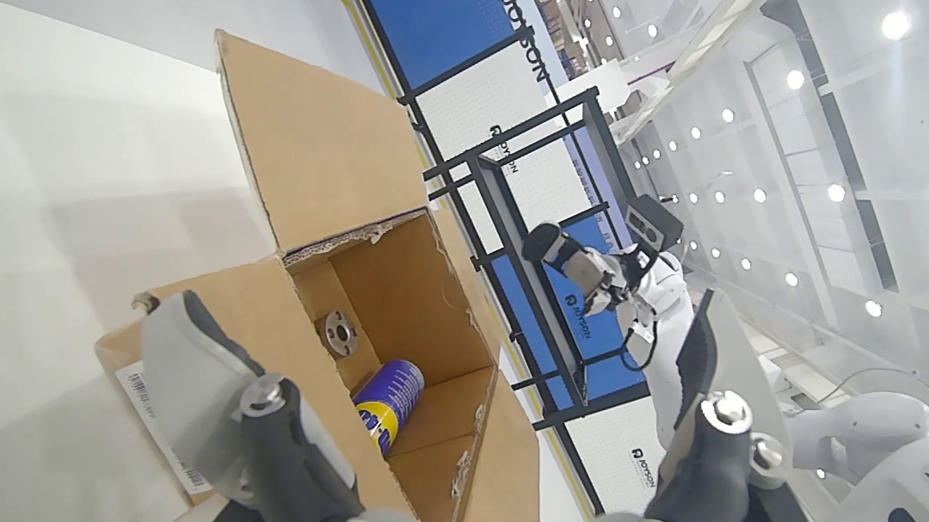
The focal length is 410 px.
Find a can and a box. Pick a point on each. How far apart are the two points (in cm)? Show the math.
Can: pixel (388, 396), depth ≈ 44.5 cm
Box: pixel (327, 150), depth ≈ 28.2 cm
Difference across the image ≈ 21.7 cm
Depth difference = 44.5 - 28.2 = 16.3 cm
Distance = sqrt(difference across the image^2 + depth difference^2) = sqrt(21.7^2 + 16.3^2) = 27.1 cm
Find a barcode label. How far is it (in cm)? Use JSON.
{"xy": [132, 381], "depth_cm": 25.2}
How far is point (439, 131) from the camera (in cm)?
327.7
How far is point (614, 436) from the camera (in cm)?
313.8
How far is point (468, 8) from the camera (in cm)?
305.7
